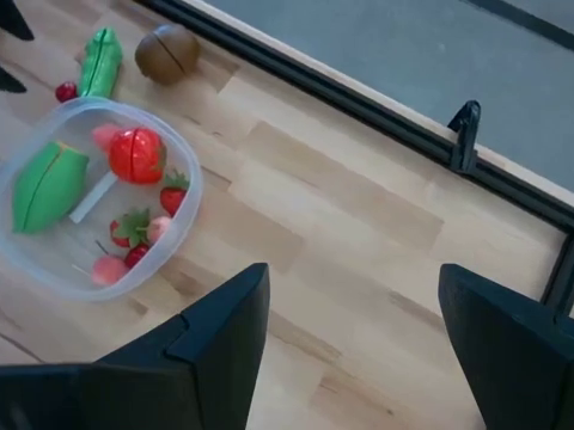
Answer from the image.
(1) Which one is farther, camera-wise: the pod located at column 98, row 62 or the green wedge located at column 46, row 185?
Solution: pod
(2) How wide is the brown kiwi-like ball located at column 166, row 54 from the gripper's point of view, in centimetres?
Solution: 6.7
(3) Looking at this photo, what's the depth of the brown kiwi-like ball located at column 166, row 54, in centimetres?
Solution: 38.5
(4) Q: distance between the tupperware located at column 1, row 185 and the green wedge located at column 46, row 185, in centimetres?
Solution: 4.0
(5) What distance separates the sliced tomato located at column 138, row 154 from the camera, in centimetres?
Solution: 34.5
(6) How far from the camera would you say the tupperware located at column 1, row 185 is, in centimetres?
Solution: 34.0
